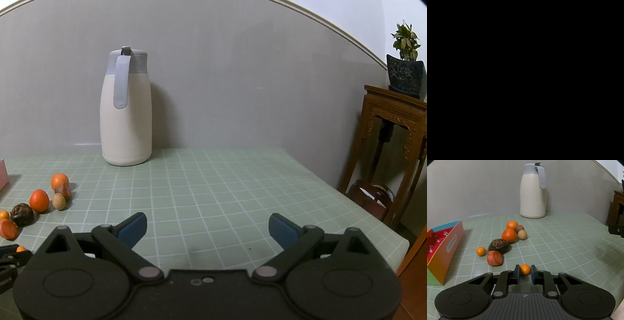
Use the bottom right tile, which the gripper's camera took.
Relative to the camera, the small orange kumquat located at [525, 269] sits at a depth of 5.7 in.
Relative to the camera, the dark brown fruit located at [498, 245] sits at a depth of 7.5 in.
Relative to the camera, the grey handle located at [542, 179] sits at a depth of 10.7 in.
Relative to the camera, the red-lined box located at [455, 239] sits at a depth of 8.2 in.
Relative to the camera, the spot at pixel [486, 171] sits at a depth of 12.8 in.
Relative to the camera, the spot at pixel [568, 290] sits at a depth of 2.4 in.
